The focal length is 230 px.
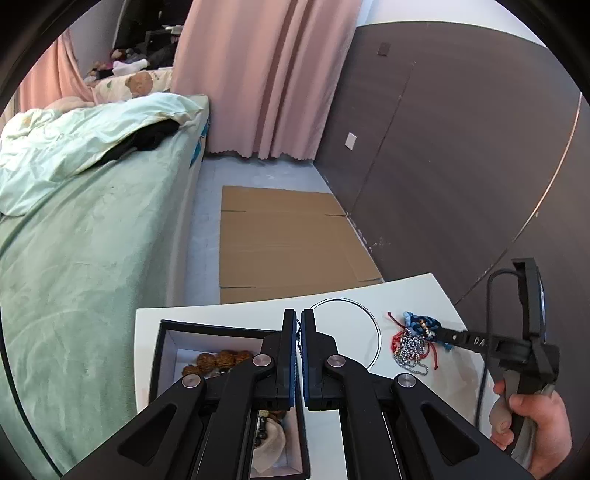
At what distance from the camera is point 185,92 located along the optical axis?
3.285 ft

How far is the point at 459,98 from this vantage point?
19.15 inches

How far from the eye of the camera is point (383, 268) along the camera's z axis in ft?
3.18

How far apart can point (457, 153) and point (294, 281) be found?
2.483 feet

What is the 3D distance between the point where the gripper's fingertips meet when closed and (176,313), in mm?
148

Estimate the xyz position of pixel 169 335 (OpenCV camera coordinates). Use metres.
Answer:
(-0.101, 0.061, 0.151)

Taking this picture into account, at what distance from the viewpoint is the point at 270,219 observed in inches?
42.04

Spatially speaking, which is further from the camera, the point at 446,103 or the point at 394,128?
the point at 394,128

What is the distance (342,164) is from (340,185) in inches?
5.17

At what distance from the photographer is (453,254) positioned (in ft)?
2.04

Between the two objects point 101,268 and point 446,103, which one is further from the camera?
point 446,103

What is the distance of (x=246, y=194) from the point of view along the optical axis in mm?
1177

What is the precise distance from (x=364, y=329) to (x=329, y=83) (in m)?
1.50

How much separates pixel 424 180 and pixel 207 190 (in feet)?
3.43

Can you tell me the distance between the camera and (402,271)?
85.7cm

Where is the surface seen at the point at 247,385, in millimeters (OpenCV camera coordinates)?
(-16, 43, 66)

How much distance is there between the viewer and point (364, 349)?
9.16 inches

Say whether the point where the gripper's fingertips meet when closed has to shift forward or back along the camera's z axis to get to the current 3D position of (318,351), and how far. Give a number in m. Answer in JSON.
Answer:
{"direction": "back", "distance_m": 0.044}

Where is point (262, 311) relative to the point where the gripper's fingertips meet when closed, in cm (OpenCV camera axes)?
(-3.7, 2.4, 10.9)

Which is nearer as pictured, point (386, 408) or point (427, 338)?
point (386, 408)

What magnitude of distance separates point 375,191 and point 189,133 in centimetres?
83.5

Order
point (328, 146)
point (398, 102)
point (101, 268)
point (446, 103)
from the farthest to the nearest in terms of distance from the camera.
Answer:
point (328, 146) → point (398, 102) → point (446, 103) → point (101, 268)

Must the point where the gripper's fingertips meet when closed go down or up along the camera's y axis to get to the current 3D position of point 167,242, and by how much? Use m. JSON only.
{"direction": "up", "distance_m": 0.062}

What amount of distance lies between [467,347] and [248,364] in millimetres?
258

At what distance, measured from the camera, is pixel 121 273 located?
220 millimetres

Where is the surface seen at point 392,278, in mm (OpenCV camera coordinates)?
(411, 95, 913)

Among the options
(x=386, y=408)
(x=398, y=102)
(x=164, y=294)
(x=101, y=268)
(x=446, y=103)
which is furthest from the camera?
(x=398, y=102)
